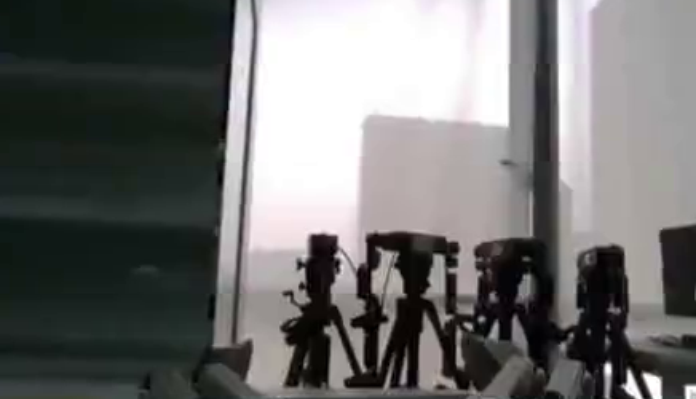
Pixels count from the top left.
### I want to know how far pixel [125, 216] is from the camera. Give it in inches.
46.8 inches

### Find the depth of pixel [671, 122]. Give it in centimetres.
204.3 centimetres

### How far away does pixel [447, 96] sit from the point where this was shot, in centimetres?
195.9 centimetres

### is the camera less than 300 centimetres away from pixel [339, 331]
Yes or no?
Yes

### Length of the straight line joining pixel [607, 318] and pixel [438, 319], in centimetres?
45.9 centimetres

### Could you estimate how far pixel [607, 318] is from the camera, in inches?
55.4 inches

